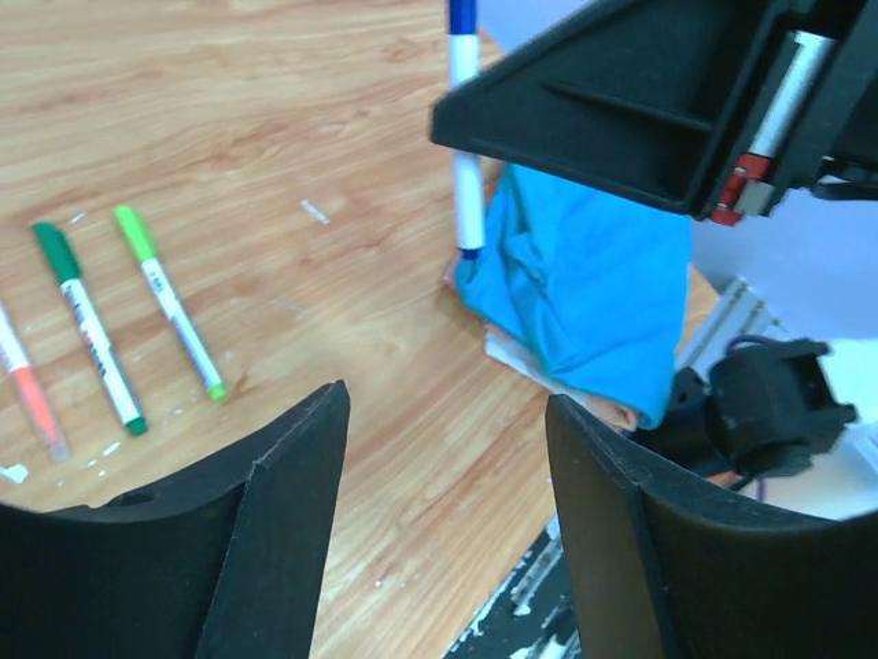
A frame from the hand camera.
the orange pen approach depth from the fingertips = 5.3 centimeters
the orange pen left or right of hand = left
